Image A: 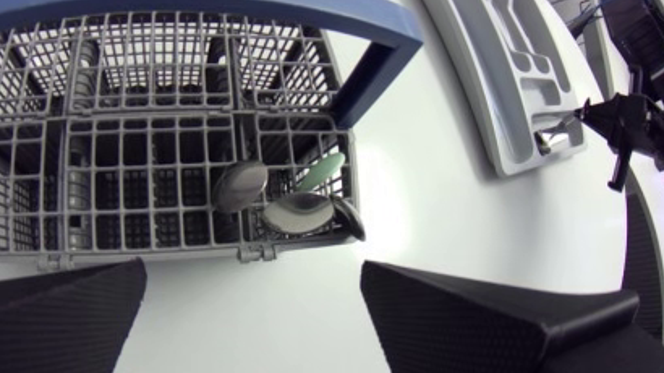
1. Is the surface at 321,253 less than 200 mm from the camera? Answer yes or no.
no
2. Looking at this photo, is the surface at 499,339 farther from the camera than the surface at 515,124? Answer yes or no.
no
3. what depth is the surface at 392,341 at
Looks like 94 mm.
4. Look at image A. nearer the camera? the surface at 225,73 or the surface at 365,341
The surface at 225,73 is closer to the camera.
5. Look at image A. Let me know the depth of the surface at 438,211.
The surface at 438,211 sits about 379 mm away.
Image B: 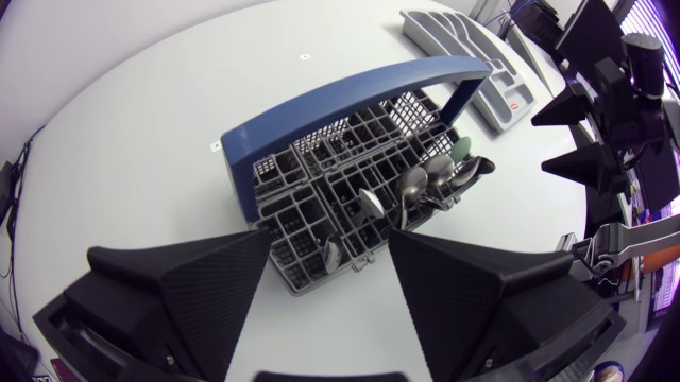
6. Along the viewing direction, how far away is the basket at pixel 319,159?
Roughly 199 mm.
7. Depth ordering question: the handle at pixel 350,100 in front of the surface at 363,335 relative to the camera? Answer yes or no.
yes
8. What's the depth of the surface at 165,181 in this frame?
Close to 286 mm.
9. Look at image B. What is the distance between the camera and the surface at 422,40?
The camera is 462 mm from the surface at 422,40.
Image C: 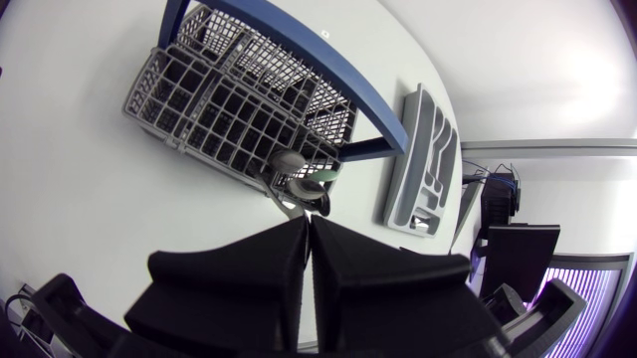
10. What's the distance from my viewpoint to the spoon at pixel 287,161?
Close to 215 mm.
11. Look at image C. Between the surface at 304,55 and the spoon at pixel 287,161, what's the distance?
Just about 117 mm.
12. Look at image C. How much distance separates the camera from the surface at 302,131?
229 mm, roughly.
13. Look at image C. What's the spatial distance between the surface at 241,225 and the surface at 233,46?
Roughly 236 mm.
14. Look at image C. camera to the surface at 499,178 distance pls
Looks like 996 mm.
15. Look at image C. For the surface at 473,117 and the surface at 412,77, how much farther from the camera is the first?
Depth difference is 336 mm.
